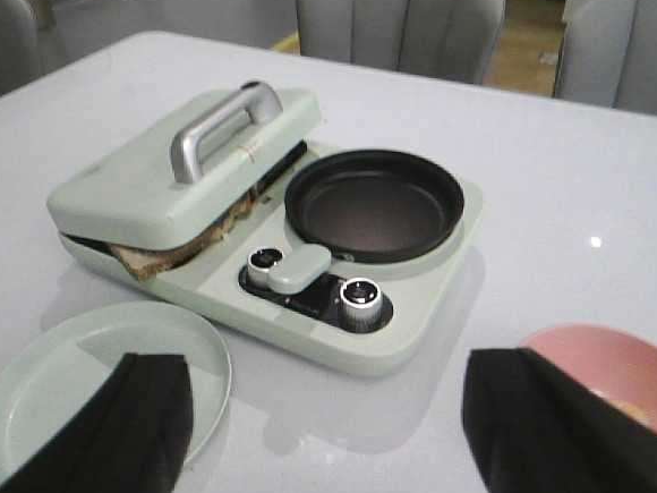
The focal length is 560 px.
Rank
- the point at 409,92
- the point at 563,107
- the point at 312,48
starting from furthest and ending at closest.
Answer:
the point at 312,48 > the point at 409,92 > the point at 563,107

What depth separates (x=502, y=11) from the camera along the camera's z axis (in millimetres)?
1115

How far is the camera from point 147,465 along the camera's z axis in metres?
0.079

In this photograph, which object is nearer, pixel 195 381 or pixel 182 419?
pixel 182 419

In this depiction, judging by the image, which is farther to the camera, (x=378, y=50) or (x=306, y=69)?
(x=378, y=50)

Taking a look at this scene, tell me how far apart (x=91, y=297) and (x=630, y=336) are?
458mm

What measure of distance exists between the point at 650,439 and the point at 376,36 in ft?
4.554

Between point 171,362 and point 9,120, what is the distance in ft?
2.813

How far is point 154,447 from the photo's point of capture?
0.082 m

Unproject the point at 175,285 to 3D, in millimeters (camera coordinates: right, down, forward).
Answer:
(-127, 32, 459)

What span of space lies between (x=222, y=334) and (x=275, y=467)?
13.4cm

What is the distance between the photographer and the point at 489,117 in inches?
30.54

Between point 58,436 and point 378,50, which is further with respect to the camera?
point 378,50

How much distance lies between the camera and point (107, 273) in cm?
50.8

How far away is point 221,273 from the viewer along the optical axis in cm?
46.5

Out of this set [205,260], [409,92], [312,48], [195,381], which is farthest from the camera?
[312,48]

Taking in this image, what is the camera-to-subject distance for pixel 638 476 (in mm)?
66

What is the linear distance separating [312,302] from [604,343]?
215 mm

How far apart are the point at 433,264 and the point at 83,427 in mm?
406

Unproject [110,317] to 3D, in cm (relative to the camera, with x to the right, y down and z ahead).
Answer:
(-19.1, 6.2, 48.7)

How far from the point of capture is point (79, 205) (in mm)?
471

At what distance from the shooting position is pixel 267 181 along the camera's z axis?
56.6 centimetres

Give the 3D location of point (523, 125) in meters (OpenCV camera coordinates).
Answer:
(0.262, -0.163, 0.757)
